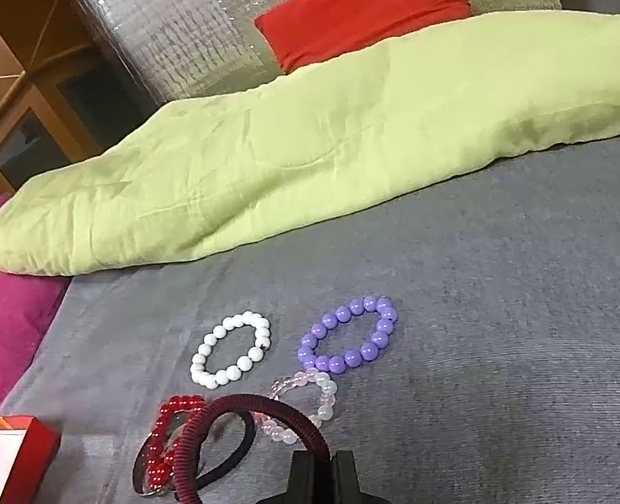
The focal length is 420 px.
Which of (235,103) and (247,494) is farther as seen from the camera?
(235,103)

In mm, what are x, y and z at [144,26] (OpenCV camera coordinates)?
(-391, -576, 867)

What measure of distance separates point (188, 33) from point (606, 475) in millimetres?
1063

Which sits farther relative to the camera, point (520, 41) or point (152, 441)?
point (520, 41)

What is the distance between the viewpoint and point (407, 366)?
0.659 feet

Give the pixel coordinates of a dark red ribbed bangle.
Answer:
(201,473)

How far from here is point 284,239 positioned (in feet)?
1.245

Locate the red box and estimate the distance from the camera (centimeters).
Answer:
[31,452], 27.5 centimeters

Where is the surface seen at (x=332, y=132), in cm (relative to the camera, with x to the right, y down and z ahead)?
(2.0, -11.2, 37.9)

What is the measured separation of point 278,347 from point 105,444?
16.5 cm

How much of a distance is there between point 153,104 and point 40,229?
65.7 cm

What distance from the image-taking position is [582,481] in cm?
11.5

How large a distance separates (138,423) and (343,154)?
280mm

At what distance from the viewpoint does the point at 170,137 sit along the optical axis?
57.9cm

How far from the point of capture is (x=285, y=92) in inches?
16.57

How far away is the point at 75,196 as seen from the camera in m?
0.469

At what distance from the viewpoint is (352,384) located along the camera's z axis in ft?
0.682

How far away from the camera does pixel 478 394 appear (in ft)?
0.555

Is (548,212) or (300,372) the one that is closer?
(300,372)
